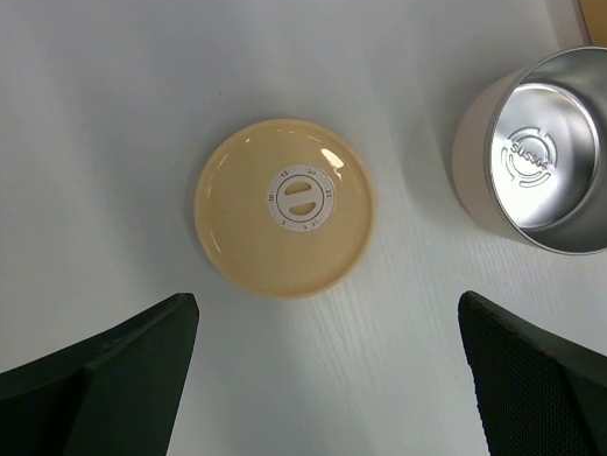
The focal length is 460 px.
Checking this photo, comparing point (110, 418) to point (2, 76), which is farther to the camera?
point (2, 76)

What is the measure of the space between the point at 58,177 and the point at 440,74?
0.25m

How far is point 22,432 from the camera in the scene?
0.224 ft

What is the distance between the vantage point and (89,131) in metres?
0.29

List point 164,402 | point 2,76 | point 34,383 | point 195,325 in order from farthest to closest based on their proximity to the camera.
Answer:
1. point 2,76
2. point 195,325
3. point 164,402
4. point 34,383

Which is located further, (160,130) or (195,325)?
(160,130)

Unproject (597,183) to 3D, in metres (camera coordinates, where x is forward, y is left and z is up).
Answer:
(0.302, -0.201, 0.030)

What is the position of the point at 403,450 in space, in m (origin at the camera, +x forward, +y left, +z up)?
(0.324, -0.074, -0.164)

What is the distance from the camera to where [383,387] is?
0.32 m

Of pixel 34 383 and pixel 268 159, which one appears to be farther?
pixel 268 159

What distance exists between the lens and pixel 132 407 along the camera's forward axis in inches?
4.08

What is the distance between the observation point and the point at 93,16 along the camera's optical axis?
282mm

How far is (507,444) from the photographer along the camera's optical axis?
4.13 inches

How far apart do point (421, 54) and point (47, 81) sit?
234mm

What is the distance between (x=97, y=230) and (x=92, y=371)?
22.8 cm

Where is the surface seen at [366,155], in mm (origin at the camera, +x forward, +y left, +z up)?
(301, -42, 47)

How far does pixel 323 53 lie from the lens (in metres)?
0.29

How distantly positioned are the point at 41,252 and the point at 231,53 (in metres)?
0.17

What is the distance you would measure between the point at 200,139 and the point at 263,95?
0.160ft

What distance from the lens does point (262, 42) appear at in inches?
11.39

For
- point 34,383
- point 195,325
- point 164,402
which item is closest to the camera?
point 34,383

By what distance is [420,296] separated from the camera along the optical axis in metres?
0.31

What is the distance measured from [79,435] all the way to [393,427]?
28.2cm
